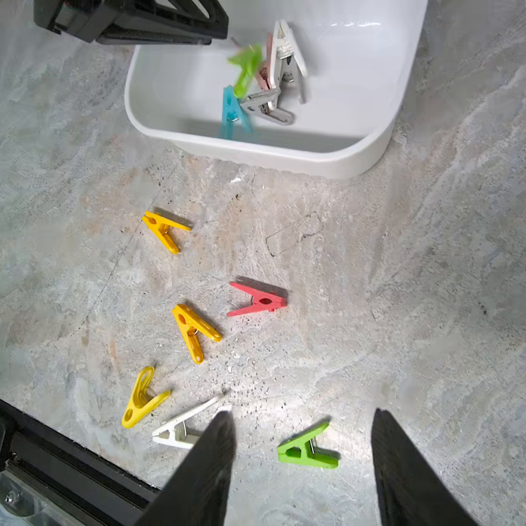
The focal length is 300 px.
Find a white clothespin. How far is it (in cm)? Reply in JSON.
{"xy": [287, 66], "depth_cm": 28.2}
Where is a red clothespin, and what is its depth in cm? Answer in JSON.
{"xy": [264, 302], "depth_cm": 26.0}
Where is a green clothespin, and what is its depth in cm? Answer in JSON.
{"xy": [296, 450], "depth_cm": 24.1}
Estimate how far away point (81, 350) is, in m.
0.322
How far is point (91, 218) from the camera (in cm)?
34.4
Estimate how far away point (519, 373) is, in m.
0.206
